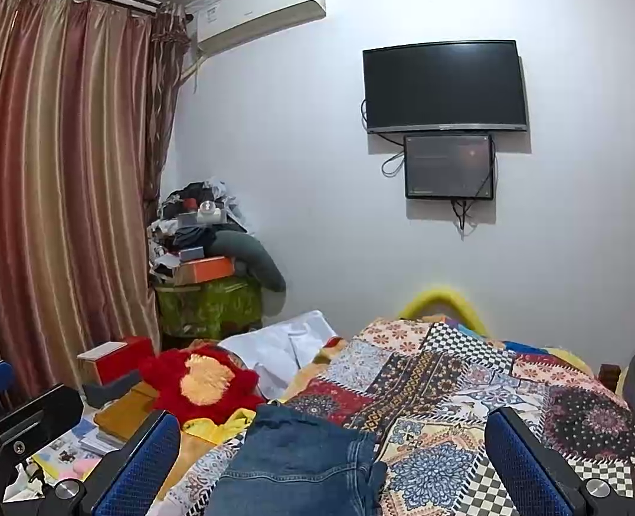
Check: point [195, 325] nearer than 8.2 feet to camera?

yes

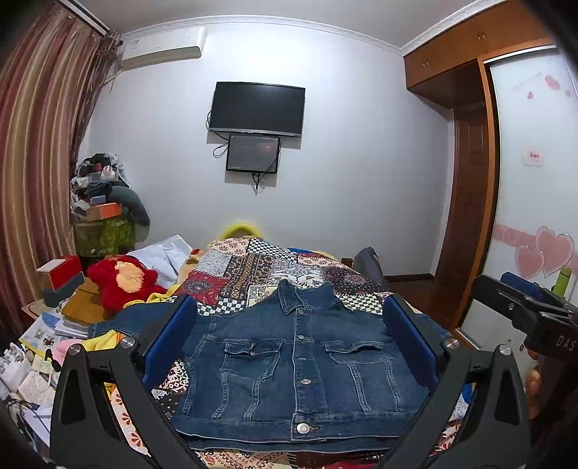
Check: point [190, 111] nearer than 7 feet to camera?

yes

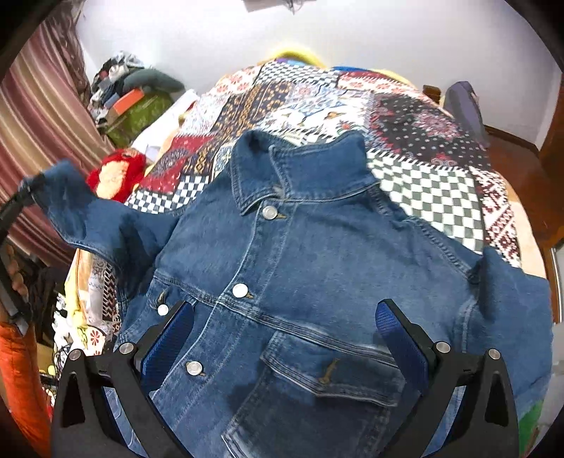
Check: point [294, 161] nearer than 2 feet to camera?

yes

